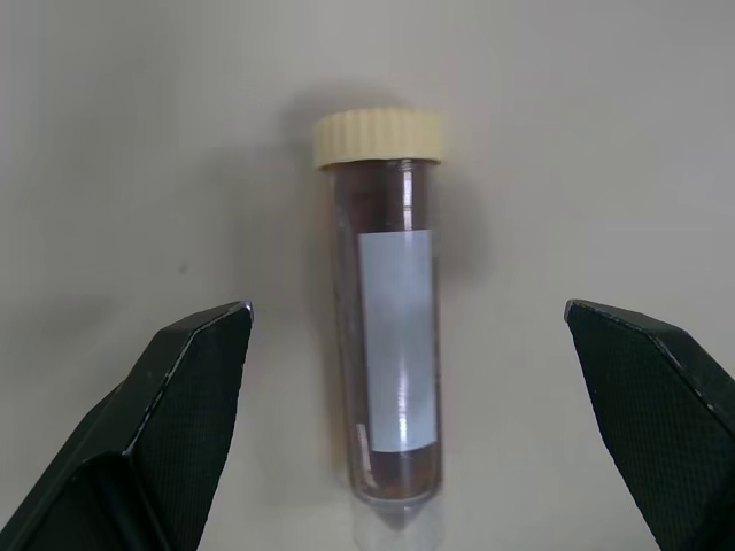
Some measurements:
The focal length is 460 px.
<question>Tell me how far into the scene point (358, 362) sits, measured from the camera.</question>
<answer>It's 12.2 centimeters away.</answer>
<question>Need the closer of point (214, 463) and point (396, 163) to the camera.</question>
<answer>Point (214, 463) is nearer.</answer>
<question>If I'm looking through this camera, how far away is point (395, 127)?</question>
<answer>It's 10.8 centimeters away.</answer>
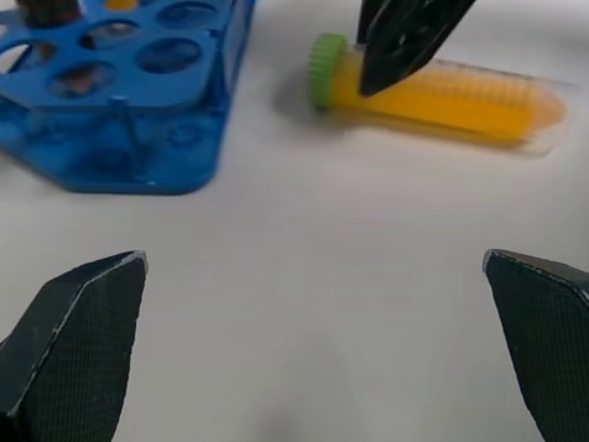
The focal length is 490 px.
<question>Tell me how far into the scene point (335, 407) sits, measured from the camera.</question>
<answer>It's 14.3 centimeters away.</answer>
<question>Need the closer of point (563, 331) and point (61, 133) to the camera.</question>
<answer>Point (563, 331) is nearer.</answer>
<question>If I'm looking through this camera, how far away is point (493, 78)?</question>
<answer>It's 22.4 centimeters away.</answer>
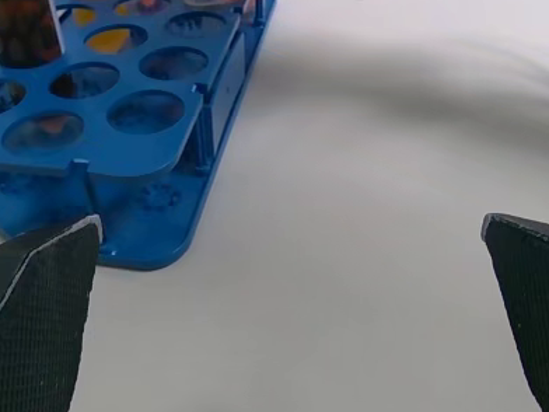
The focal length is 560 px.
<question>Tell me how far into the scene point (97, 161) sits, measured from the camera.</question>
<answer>It's 18.4 centimeters away.</answer>
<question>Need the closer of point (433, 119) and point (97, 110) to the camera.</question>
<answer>Point (97, 110) is nearer.</answer>
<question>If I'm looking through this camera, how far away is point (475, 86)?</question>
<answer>It's 29.1 centimeters away.</answer>
